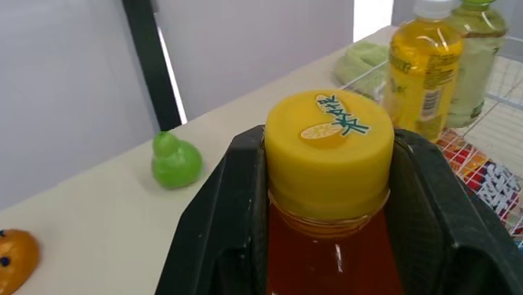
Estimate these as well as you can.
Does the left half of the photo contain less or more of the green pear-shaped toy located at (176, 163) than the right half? more
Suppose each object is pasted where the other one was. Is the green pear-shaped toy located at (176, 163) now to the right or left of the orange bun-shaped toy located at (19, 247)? left
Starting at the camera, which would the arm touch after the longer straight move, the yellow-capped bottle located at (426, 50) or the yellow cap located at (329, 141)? the yellow-capped bottle
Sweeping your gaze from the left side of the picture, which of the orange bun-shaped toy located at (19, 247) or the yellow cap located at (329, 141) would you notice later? the yellow cap
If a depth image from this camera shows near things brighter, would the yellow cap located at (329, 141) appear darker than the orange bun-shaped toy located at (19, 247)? no
